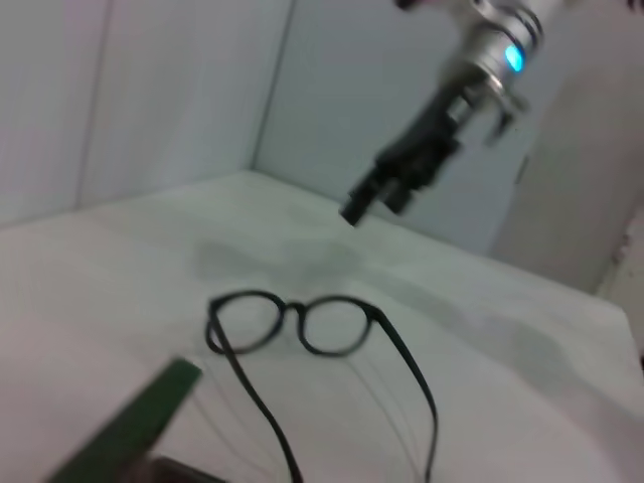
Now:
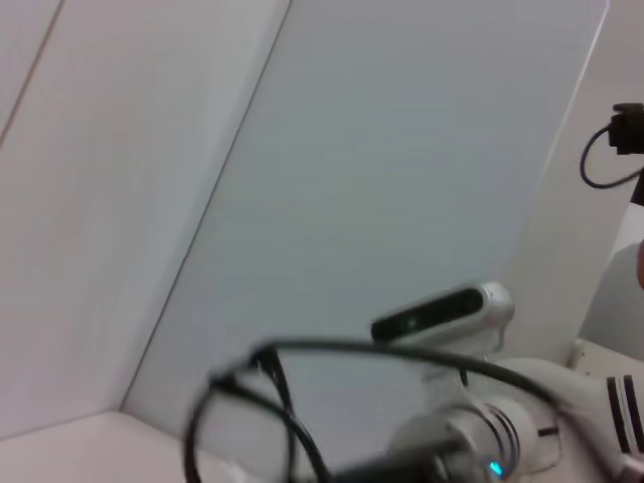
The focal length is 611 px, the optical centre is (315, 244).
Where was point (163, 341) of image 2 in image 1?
[276, 108]
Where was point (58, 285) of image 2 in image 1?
[183, 60]
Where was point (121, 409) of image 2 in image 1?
[252, 167]
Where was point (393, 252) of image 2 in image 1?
out of view
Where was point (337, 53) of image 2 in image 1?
out of view
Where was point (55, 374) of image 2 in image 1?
[196, 136]
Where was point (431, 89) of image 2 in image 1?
out of view
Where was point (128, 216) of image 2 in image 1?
out of view
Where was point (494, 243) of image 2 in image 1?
out of view
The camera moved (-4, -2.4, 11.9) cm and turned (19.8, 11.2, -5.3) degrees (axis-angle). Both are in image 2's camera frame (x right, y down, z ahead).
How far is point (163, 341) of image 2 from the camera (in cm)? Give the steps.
Match in image 1: (276, 108)
Lens distortion: small
Without the rotation = (276, 108) rotated by (-19.8, -11.2, 5.3) degrees = (157, 313)
Parallax in y = 313 - 341 = -28 px
Pixels from centre = 313 - 244 = 69 px
Depth = (focal length · move down - pixels from centre · move ahead) / parallax = (611 · (-2.4) - 69 · 11.9) / (-28) = (-1466.4 - 821.1) / (-28) = -2287.5 / (-28) = 81.7 cm
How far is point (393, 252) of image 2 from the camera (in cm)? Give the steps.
Match in image 1: out of view, so can't triangulate
Depth ≈ 76.8 cm
